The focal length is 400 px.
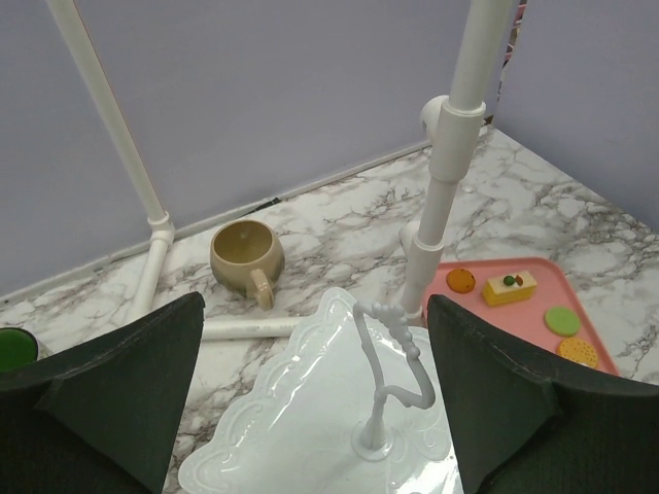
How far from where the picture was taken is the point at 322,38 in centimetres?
60.1

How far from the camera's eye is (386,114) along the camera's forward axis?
760 mm

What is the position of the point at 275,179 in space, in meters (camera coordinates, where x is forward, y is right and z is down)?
(0.727, -0.103, -0.130)

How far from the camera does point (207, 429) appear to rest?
46.8cm

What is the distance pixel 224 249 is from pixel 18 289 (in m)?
0.342

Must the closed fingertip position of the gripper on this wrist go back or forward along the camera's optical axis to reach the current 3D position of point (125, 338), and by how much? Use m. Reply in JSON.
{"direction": "back", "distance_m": 0.050}

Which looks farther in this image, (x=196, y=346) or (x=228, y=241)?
(x=228, y=241)

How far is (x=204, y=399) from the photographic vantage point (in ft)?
1.613

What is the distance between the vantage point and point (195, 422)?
1.555 ft

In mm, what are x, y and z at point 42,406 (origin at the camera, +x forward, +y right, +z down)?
(67, -49, 26)

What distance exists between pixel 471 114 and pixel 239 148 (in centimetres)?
43.6

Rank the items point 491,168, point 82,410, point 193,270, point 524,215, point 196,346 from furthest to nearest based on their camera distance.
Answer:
point 491,168 > point 524,215 > point 193,270 > point 196,346 > point 82,410

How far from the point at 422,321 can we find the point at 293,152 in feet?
1.196

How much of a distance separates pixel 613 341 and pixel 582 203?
0.921 feet

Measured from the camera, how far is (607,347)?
0.528m

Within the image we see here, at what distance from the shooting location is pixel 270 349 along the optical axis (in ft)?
1.759

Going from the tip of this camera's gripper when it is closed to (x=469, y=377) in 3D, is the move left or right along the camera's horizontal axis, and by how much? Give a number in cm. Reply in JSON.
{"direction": "right", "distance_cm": 4.2}

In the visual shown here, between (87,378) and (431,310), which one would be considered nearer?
(87,378)

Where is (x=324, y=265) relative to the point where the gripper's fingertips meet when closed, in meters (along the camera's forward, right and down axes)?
(0.482, -0.006, 0.001)

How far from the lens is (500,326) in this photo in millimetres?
548

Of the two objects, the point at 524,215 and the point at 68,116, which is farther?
the point at 524,215

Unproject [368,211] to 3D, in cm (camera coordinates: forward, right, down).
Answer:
(70.9, 6.2, -7.1)

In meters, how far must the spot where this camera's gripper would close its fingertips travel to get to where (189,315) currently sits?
0.044

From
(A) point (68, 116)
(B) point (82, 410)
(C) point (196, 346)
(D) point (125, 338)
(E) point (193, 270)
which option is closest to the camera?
(B) point (82, 410)

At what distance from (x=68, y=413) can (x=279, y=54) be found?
0.601 metres

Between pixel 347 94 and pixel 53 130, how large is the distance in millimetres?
435

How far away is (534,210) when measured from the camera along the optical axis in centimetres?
70.2
